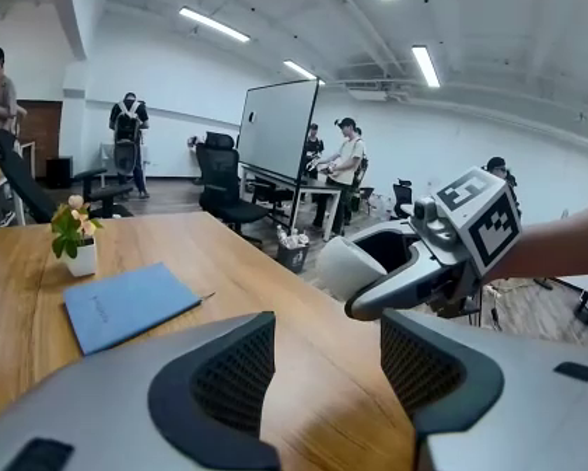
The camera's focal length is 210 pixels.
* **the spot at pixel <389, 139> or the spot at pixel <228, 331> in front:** spot at pixel <228, 331>
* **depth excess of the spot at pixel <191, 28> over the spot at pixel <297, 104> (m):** 1.10
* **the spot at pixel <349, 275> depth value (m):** 0.19
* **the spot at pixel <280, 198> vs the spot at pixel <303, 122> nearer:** spot at pixel <303, 122>
